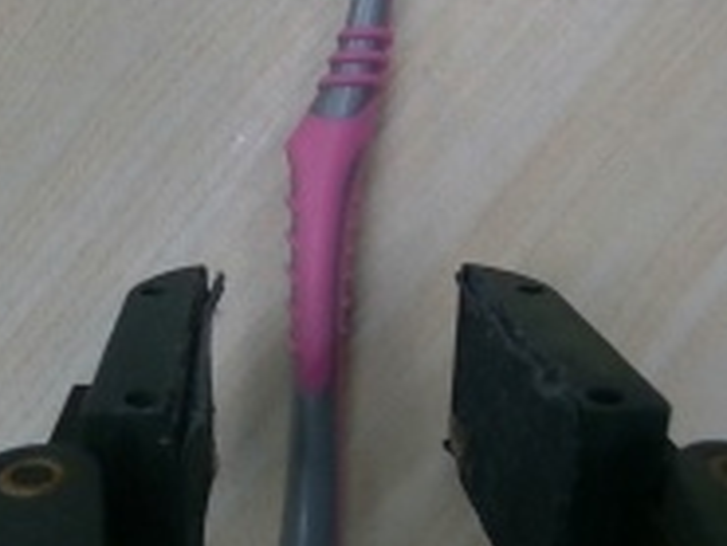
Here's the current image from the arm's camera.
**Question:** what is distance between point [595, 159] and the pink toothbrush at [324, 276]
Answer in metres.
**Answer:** 0.042

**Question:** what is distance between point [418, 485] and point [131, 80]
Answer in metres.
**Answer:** 0.074

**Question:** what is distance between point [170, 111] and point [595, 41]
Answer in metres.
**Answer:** 0.063

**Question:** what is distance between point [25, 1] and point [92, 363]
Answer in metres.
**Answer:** 0.058

